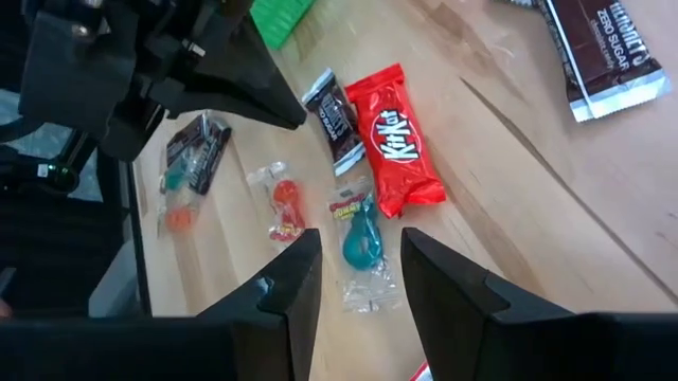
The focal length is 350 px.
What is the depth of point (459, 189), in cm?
17.9
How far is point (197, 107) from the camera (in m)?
0.208
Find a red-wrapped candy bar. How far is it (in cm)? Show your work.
Location: (406, 178)
Endpoints: (366, 151), (420, 132)
Apparent size = √((420 - 366)² + (151 - 132)²) = 57 px
True size ≈ 3.2 cm
Depth = focal length × true size / apparent size = 350 × 3.2 / 57 = 19.6 cm
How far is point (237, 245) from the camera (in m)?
0.286
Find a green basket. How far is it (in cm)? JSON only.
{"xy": [271, 25], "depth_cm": 27.7}
